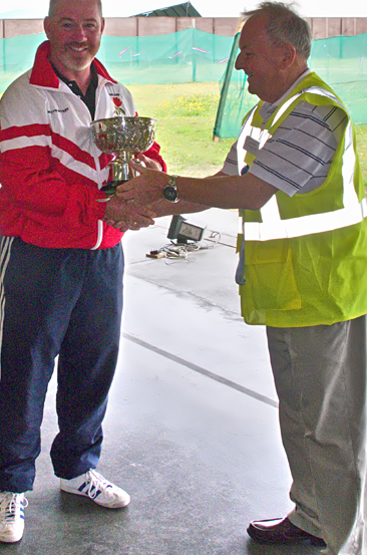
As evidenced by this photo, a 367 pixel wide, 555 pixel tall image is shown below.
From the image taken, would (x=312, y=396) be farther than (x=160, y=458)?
No

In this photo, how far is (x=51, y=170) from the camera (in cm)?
242

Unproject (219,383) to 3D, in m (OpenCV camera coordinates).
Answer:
(0.19, 0.55, 3.90)

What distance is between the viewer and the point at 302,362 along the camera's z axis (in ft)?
7.25

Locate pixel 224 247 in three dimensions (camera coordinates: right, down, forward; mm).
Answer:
(359, -265, 6663)

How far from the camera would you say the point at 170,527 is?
2659 mm

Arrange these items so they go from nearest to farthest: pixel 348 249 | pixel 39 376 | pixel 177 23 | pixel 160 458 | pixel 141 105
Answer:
1. pixel 348 249
2. pixel 39 376
3. pixel 160 458
4. pixel 141 105
5. pixel 177 23

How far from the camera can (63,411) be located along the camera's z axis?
9.02 feet

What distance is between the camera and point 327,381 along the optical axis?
7.13 feet

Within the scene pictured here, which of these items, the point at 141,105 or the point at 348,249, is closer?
the point at 348,249

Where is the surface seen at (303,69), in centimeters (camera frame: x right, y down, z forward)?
(34, -59, 216)

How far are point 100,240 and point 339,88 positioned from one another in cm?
1223

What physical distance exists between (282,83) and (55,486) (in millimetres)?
1763

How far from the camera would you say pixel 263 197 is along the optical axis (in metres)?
2.07

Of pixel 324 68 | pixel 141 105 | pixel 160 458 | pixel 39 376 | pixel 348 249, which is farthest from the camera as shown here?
pixel 141 105

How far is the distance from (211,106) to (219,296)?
14.2 m

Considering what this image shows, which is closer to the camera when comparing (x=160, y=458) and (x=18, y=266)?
(x=18, y=266)

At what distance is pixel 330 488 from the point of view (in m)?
2.25

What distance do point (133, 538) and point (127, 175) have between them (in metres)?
1.25

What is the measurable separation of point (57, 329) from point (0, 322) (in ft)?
0.64

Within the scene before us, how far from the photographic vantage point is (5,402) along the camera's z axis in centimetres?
257

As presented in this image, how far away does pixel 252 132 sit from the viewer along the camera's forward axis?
7.67 ft

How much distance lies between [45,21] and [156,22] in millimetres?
26465
